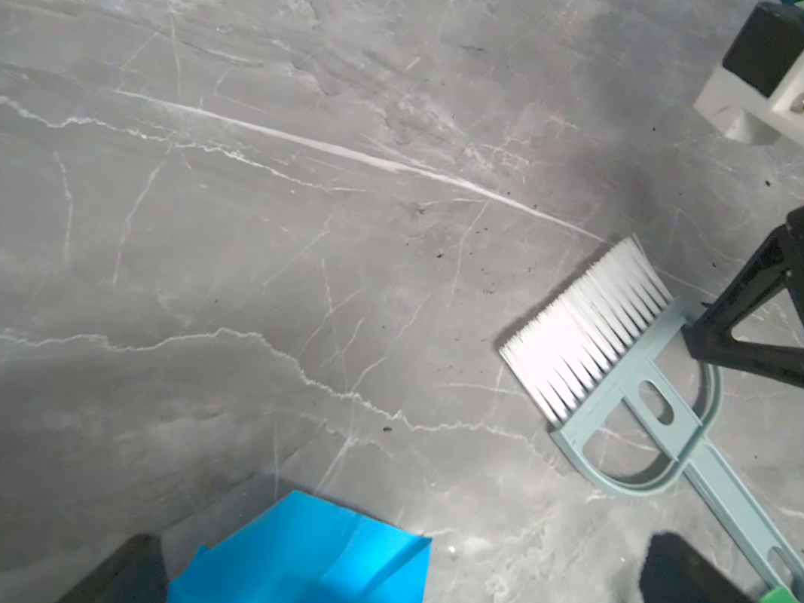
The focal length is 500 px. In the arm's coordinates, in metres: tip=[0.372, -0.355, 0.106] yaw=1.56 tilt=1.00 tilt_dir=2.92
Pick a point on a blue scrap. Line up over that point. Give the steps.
Blue scrap: pixel (286, 593)
Spot straight below the gripper: (322, 571)
Offset right in the image ~ -0.011 m
Offset up in the image ~ -0.005 m
Image right, in the arm's axes = (cos(yaw), sin(yaw)) = (cos(1.56), sin(1.56)) = (0.011, 1.000)
Image up, in the arm's axes = (-sin(yaw), cos(yaw)) = (-1.000, 0.011)
Move = offset right * image right + offset up * image up = -0.011 * (0.011, 1.000) + (-0.005) * (-1.000, 0.011) = (0.005, -0.011) m
Goal = tip + move = (0.372, -0.355) + (0.005, -0.011) = (0.377, -0.366) m
Distance to move = sqrt(0.005**2 + (-0.011)**2) = 0.012 m
Lined up to begin with (within 0.02 m)? 0.012 < 0.02, so yes
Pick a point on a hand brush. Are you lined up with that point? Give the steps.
Hand brush: pixel (591, 350)
Spot straight below the gripper: (322, 571)
Offset right in the image ~ 0.121 m
Offset up in the image ~ 0.084 m
Image right, in the arm's axes = (cos(yaw), sin(yaw)) = (cos(1.56), sin(1.56)) = (0.011, 1.000)
Image up, in the arm's axes = (-sin(yaw), cos(yaw)) = (-1.000, 0.011)
Move = offset right * image right + offset up * image up = 0.121 * (0.011, 1.000) + 0.084 * (-1.000, 0.011) = (-0.083, 0.122) m
Goal = tip + move = (0.372, -0.355) + (-0.083, 0.122) = (0.289, -0.233) m
Distance to move = sqrt((-0.083)**2 + 0.122**2) = 0.148 m
Lined up (within 0.02 m)? 0.148 >= 0.02, so no
